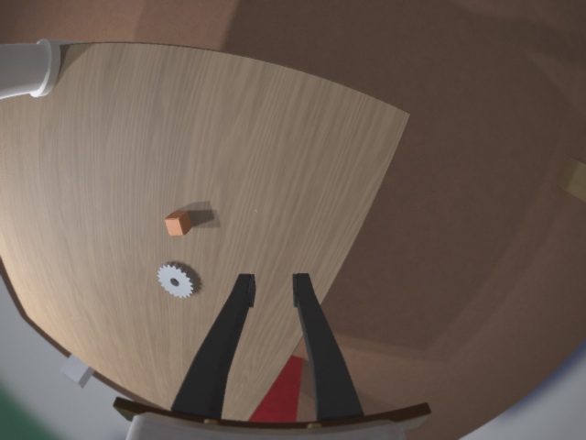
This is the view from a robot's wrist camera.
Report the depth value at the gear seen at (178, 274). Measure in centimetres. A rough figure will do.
30

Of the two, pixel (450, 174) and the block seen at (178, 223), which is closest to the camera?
block seen at (178, 223)

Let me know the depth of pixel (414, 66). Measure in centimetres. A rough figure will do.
81

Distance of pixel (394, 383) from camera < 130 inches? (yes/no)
Yes

